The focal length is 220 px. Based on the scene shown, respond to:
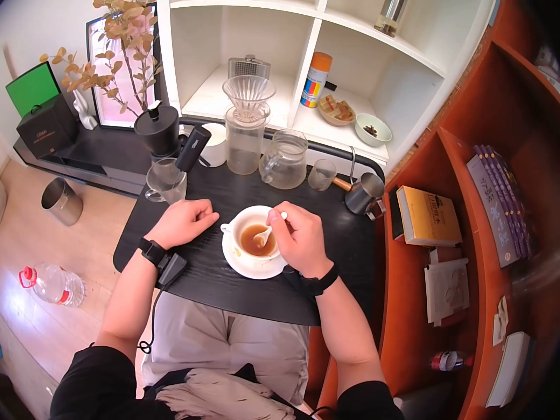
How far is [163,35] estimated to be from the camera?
340mm

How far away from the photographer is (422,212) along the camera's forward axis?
542 mm

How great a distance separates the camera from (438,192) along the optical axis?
0.611 metres

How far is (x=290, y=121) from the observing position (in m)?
0.581

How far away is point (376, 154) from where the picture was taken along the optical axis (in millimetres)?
624

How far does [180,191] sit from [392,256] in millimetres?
590

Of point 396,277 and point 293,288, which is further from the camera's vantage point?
point 396,277

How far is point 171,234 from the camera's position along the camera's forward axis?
0.343 metres

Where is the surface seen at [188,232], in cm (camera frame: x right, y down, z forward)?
(-16.5, 4.1, 36.4)

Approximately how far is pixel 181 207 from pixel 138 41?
0.635 meters

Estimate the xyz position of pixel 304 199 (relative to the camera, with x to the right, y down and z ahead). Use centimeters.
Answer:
(5.9, -2.5, 52.3)

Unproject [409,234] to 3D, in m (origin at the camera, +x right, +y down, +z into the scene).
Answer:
(0.365, 0.070, 0.521)

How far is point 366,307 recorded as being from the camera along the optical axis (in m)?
0.438

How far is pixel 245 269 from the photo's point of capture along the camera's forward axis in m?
0.395

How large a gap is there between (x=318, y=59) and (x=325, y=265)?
1.850 feet

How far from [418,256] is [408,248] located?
51mm

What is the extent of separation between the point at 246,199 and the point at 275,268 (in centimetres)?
18.9

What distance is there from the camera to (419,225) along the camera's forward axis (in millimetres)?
517

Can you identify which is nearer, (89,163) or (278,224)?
(278,224)

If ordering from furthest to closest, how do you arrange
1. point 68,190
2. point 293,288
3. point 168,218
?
point 68,190, point 293,288, point 168,218

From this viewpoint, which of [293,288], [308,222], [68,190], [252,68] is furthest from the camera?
[68,190]

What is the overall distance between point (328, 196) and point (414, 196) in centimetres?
28.8

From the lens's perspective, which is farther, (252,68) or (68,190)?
(68,190)
